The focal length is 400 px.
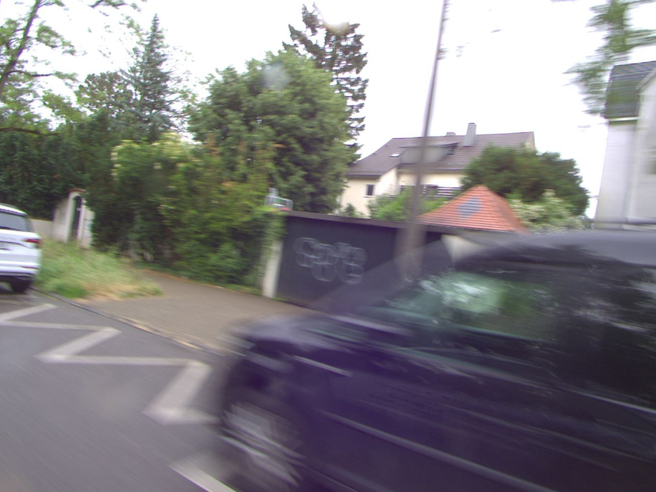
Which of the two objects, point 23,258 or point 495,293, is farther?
point 23,258

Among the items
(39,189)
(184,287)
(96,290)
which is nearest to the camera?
(96,290)

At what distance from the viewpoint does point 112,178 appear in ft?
49.7

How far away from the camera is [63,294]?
326 inches

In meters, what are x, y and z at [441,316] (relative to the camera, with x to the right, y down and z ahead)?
(0.99, 0.59, 3.45)

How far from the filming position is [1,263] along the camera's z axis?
7.34 meters

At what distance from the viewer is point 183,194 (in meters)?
12.5

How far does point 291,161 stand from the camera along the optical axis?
20.6 m

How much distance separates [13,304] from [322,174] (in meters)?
15.8

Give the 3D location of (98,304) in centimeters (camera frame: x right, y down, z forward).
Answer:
(-430, 105, 789)

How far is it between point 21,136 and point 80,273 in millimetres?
12934

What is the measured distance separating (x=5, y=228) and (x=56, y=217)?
14.6 m

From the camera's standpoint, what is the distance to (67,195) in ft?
65.0

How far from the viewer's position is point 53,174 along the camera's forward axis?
19.1 meters

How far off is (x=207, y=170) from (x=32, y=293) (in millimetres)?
6101

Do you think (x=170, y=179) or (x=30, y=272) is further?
(x=170, y=179)

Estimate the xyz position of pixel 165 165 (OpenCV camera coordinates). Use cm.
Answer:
(-495, -238, 1288)

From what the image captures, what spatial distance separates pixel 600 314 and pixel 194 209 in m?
13.0

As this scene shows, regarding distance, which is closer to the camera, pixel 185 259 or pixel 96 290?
pixel 96 290

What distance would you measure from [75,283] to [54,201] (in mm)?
14224

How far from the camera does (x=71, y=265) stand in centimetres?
920

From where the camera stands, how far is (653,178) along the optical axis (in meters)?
3.75

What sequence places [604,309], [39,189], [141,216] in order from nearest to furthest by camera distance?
[604,309] → [141,216] → [39,189]
